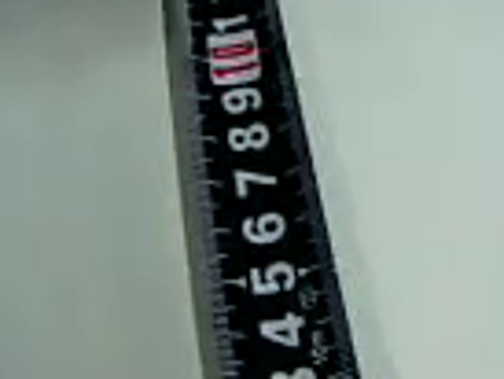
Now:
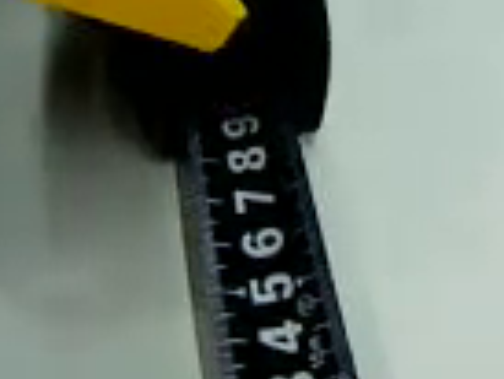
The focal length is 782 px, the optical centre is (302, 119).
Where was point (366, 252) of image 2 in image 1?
[319, 16]
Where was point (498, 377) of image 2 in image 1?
[431, 116]
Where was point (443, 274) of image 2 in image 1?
[385, 34]
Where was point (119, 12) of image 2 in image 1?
out of view
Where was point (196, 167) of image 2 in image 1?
out of view
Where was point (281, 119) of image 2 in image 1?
out of view
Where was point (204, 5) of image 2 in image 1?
out of view
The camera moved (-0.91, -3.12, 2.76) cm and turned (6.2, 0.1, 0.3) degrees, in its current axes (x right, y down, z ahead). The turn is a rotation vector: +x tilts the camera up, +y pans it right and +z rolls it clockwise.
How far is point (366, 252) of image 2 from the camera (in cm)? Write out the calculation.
In image 1: (319, 16)
Lens distortion: small
Without the rotation = (319, 16) rotated by (-6.2, -0.1, -0.3) degrees = (317, 101)
Shift in y = 101 - 252 = -151 px
Pixels from centre = 101 - 119 = -18 px
Depth = (focal length · move down - pixels from centre · move ahead) / shift = (782 · (-3.12) - (-18) · 2.76) / (-151) = (-2439.84 - (-49.68)) / (-151) = -2390.16 / (-151) = 15.8 cm
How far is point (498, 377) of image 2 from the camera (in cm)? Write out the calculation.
In image 1: (431, 116)
Lens distortion: too large to triangulate
Depth ≈ 13.7 cm
